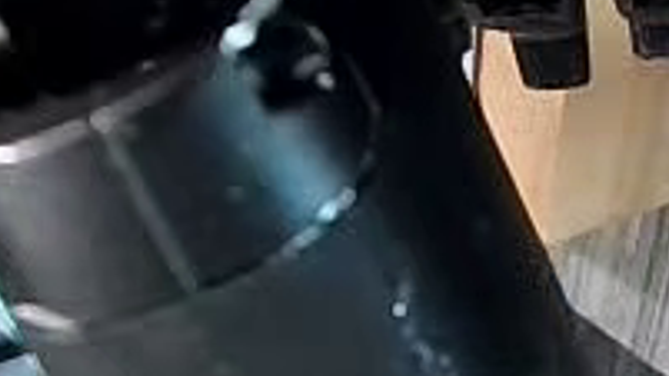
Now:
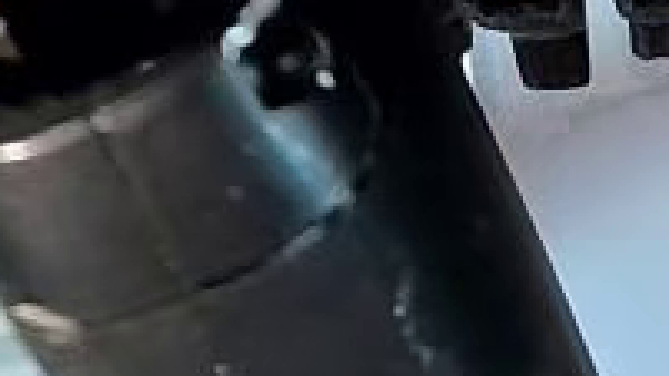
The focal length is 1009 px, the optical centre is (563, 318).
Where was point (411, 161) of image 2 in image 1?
on the gripper
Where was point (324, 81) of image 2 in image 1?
on the gripper
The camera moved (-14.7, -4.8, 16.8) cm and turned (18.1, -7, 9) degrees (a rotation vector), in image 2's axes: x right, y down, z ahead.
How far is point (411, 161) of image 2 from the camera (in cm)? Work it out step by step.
Same point in image 1: it moves with the camera, so can't triangulate
Depth by eye ≈ 6.6 cm
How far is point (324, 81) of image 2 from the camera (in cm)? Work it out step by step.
Same point in image 1: it moves with the camera, so can't triangulate
Depth by eye ≈ 6.1 cm
